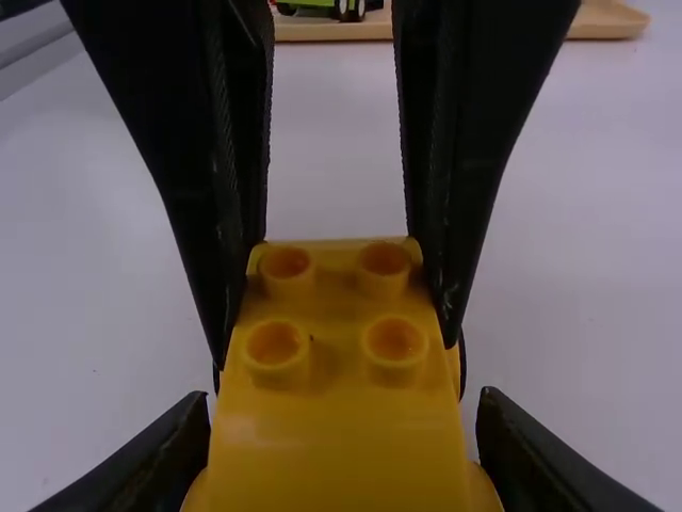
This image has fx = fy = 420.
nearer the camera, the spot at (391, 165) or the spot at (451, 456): the spot at (451, 456)
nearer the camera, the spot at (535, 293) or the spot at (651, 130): the spot at (535, 293)
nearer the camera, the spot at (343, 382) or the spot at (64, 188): the spot at (343, 382)
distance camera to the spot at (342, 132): 0.235 m
